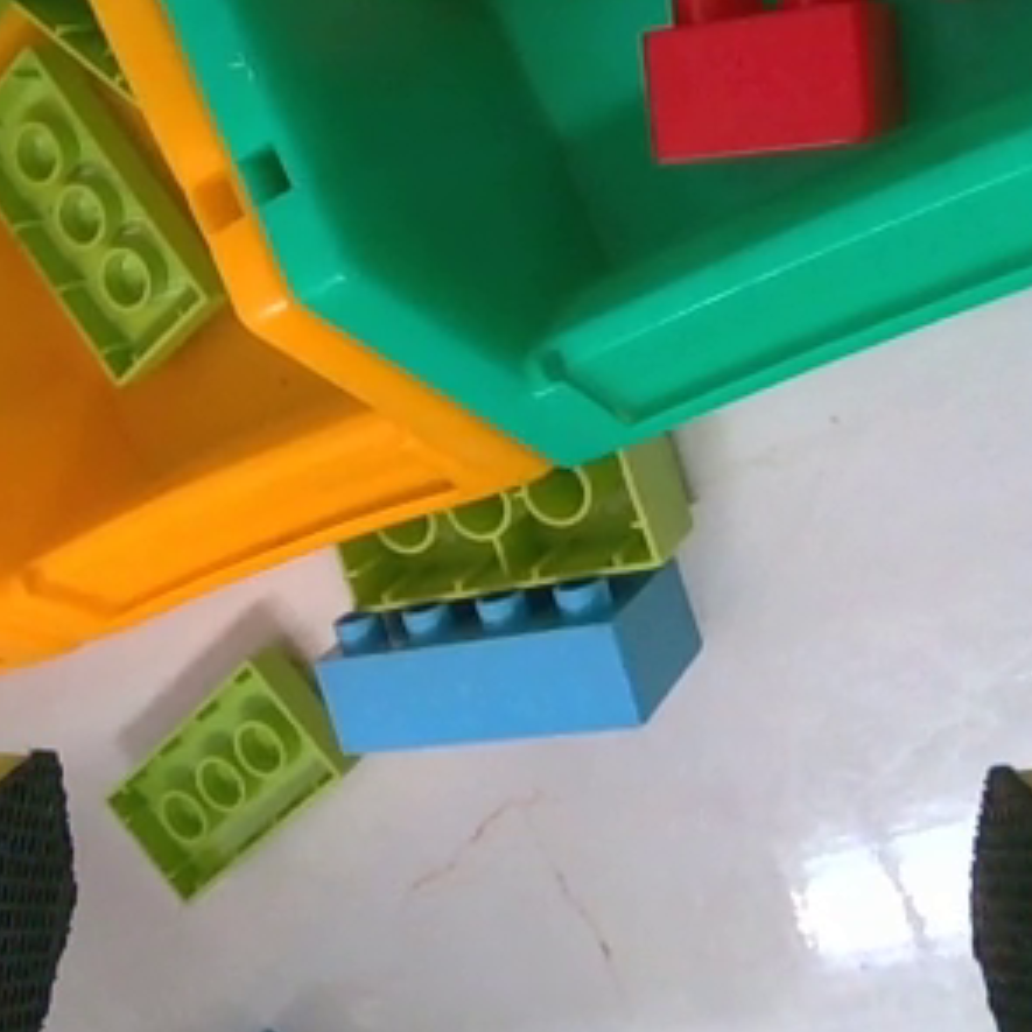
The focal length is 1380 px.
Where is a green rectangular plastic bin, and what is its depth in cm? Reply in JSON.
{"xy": [435, 131], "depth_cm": 20.5}
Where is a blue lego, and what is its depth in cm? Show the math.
Pixel: (568, 655)
Opposite edges: (326, 696), (696, 638)
Span in the image = √((696 - 326)² + (696 - 638)²) = 375 px
Real span ≈ 6.9 cm
Depth = focal length · real span / span in the image = 1380 · 6.9 / 375 = 25.4 cm
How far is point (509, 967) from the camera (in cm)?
29.2
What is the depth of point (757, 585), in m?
0.247
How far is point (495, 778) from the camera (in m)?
0.283
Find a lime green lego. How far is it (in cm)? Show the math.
Pixel: (71, 183)
Opposite edges: (0, 78), (180, 340)
Span in the image = √((180 - 0)² + (340 - 78)²) = 318 px
Real span ≈ 6.6 cm
Depth = focal length · real span / span in the image = 1380 · 6.6 / 318 = 28.6 cm
